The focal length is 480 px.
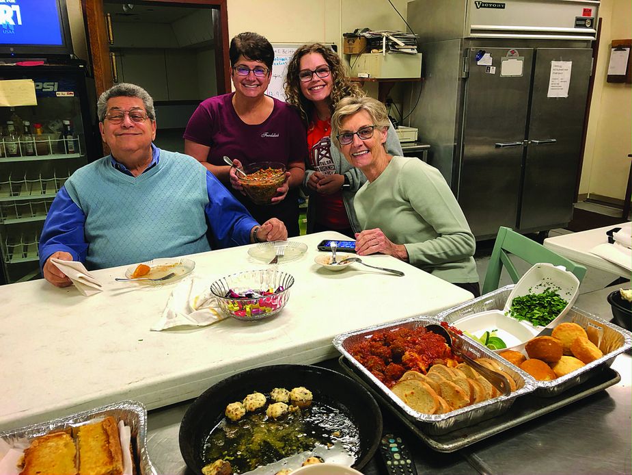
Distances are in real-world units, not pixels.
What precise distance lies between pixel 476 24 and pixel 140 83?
4.63 metres

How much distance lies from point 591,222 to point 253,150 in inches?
174

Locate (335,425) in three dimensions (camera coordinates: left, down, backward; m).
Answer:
(-0.04, 0.40, -1.01)

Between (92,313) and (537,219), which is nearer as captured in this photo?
(92,313)

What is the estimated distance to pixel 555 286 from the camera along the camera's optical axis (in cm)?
150

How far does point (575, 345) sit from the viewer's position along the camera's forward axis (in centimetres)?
118

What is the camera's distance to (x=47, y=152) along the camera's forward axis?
3.52 meters

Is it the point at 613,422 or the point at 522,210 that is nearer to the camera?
the point at 613,422

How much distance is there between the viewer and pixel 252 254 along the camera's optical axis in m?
1.90

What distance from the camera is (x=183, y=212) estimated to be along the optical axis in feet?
6.66

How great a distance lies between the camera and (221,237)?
2156 millimetres

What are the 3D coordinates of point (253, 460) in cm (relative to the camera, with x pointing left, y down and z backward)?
(12, 43, -93)

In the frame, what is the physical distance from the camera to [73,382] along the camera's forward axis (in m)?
1.07

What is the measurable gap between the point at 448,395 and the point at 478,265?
3.62m

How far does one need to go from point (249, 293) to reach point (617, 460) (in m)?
0.94

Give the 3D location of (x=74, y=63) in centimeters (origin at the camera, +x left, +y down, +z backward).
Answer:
(170, -122, -335)

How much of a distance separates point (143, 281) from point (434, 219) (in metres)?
1.13

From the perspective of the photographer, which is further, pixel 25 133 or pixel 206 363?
pixel 25 133

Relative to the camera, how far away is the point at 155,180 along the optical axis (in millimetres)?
2004

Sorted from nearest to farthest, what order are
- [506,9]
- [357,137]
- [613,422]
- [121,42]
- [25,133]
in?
[613,422] < [357,137] < [25,133] < [506,9] < [121,42]

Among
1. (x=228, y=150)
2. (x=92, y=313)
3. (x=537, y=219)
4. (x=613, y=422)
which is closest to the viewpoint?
(x=613, y=422)

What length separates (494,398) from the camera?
98 cm

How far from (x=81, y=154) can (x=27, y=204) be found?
594 mm
